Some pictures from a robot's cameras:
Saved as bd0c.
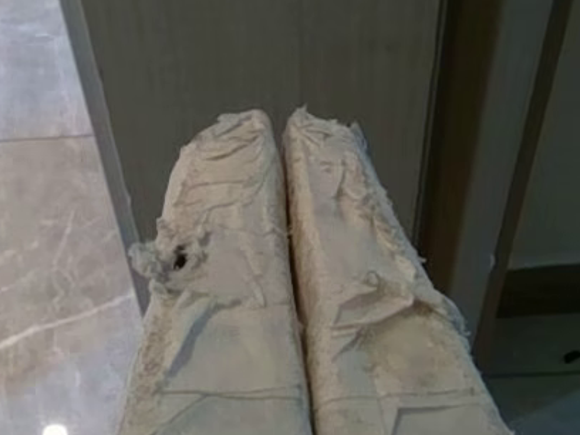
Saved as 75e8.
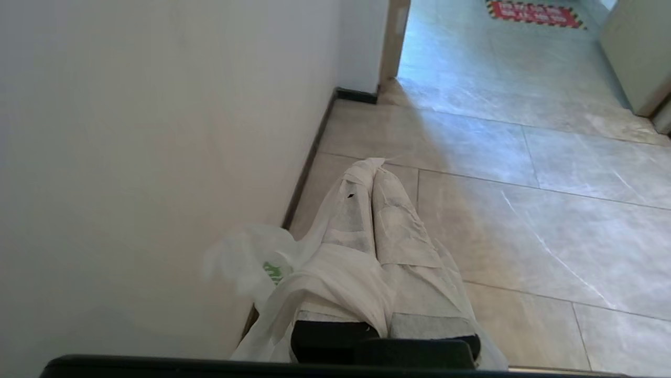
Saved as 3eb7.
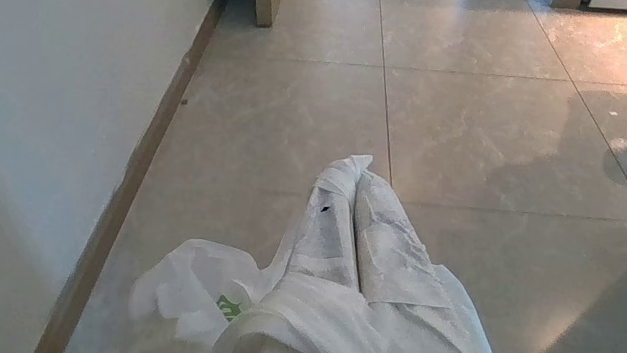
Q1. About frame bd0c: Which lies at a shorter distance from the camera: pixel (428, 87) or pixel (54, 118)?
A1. Pixel (428, 87).

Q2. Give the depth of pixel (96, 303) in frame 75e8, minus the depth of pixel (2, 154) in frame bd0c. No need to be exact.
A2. -81cm.

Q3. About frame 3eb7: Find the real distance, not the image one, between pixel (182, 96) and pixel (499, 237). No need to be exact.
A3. 94cm.

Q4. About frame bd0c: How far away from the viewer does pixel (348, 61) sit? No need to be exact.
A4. 49cm.

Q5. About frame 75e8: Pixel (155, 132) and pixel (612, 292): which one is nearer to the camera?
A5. Pixel (155, 132).

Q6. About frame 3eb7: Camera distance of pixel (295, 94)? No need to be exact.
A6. 141cm.

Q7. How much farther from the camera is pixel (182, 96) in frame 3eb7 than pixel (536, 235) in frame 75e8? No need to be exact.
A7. 38cm.

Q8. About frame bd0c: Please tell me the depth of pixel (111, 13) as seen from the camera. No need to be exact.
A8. 45cm.

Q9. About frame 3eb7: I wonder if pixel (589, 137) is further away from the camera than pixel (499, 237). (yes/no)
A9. Yes.

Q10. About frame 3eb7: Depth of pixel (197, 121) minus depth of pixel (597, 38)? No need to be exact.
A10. -47cm.

